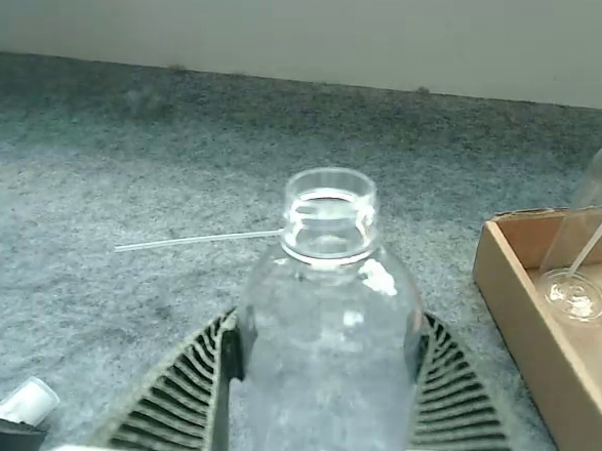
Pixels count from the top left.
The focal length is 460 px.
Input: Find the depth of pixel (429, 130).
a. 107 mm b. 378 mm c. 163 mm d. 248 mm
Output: b
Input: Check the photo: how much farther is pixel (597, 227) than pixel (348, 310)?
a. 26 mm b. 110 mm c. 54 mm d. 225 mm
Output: b
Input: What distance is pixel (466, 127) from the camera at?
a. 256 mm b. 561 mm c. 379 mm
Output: c
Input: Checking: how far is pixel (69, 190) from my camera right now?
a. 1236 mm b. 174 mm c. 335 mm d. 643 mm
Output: c
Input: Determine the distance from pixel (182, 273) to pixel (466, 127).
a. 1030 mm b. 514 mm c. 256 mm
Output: c
